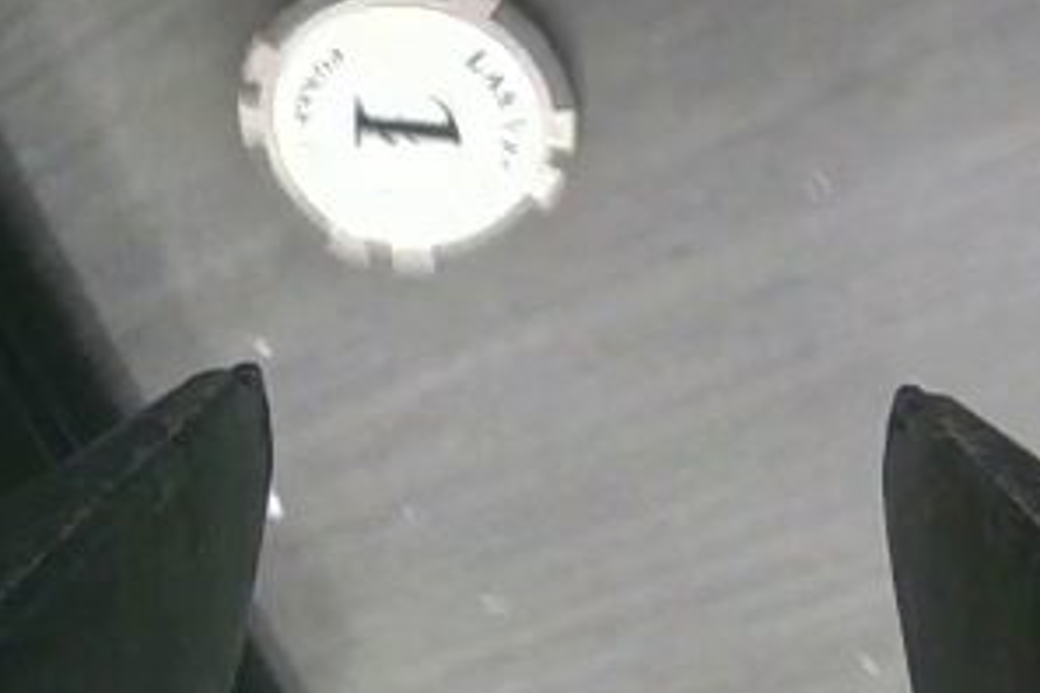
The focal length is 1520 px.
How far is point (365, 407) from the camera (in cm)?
21.3
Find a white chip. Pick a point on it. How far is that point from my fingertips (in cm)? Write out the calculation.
Where the fingertips would meet: pixel (565, 421), depth: about 14.9 cm
White chip: pixel (407, 106), depth: about 18.0 cm
Ahead = object depth - fingertip depth = 18.0 - 14.9 = 3.1 cm
Right of the fingertips: about -1.9 cm
Down from the fingertips: about -3.4 cm
Distance = sqrt(ahead^2 + right^2 + down^2) = sqrt(3.1^2 + (-1.9)^2 + (-3.4)^2) = 5.0 cm
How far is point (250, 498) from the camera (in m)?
0.145
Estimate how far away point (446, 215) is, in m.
0.188
